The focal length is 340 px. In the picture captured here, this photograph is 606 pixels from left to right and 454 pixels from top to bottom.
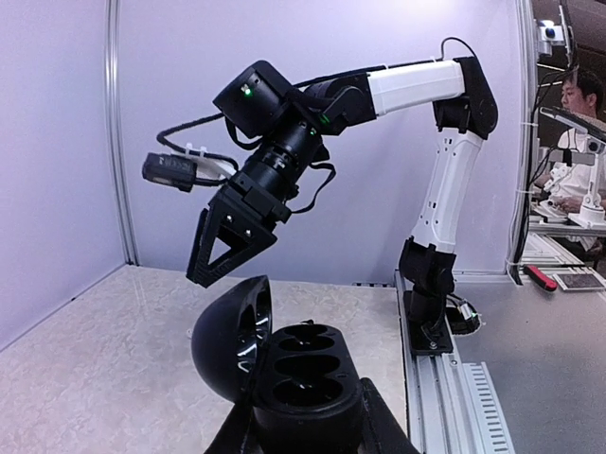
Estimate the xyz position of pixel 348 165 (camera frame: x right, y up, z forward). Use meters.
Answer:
(0.098, 0.135, 0.722)

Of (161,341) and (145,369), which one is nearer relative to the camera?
(145,369)

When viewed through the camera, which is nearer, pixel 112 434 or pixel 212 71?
pixel 112 434

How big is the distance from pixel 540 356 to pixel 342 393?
54.5cm

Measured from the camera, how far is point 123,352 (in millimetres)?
484

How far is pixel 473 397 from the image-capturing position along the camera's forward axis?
0.371 meters

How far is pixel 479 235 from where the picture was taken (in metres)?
0.711

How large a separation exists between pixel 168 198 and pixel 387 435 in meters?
0.865

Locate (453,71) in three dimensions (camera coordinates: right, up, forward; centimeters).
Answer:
(19.9, 20.9, 38.3)

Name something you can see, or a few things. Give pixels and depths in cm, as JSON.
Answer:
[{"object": "case", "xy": [305, 370], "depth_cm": 8.6}, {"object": "lid", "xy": [227, 333], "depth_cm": 9.1}]

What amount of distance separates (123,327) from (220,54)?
0.629 meters

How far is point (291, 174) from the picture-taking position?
1.112ft

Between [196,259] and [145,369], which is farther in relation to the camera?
[145,369]

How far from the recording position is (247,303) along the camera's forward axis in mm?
102

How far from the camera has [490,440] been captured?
298 mm

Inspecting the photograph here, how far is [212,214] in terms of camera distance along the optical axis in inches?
11.37

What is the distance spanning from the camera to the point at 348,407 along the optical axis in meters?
0.065

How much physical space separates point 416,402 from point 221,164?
37.6 centimetres
